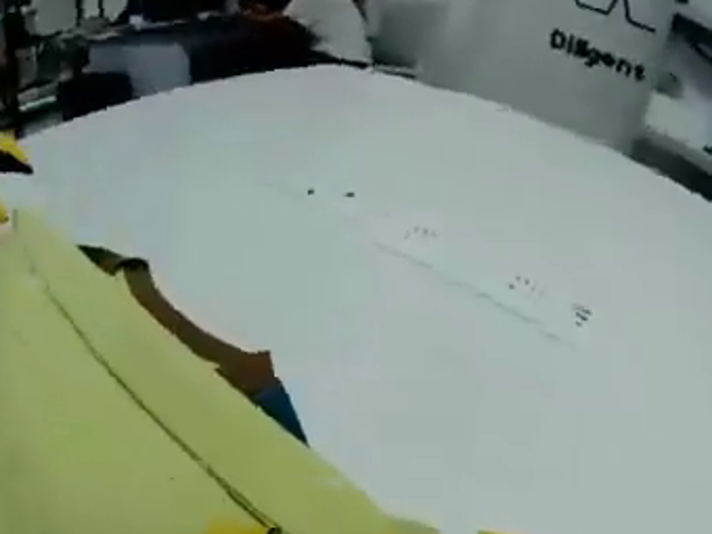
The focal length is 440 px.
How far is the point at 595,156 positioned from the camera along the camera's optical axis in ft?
2.097

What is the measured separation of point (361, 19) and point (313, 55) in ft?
0.950

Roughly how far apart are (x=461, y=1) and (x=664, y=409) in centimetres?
225.2

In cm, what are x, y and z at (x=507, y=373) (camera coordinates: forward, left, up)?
(21.8, -8.0, -5.5)

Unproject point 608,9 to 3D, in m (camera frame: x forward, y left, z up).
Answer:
(1.754, -1.278, 1.411)

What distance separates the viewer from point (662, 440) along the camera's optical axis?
187 mm

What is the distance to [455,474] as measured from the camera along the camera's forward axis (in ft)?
0.547

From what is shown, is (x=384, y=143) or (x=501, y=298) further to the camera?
(x=384, y=143)

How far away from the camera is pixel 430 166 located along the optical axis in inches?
17.89

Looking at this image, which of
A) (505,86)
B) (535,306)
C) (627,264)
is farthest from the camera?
(505,86)

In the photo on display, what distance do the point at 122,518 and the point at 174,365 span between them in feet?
0.265

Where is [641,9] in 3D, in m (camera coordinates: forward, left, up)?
(1.643, -1.427, 1.403)

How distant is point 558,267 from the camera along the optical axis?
31.8cm

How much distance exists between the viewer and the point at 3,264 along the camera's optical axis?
0.807 ft

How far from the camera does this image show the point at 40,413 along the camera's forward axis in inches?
6.17

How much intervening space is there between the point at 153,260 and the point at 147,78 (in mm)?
2177

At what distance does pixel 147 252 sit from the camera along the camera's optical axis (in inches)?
10.87

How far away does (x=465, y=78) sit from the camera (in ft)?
7.708

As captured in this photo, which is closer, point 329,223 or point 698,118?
point 329,223

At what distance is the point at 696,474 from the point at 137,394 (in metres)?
0.291

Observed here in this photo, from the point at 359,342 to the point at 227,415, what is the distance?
81mm

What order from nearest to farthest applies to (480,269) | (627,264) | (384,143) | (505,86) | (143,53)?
1. (480,269)
2. (627,264)
3. (384,143)
4. (143,53)
5. (505,86)

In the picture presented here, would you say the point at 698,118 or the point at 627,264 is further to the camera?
the point at 698,118
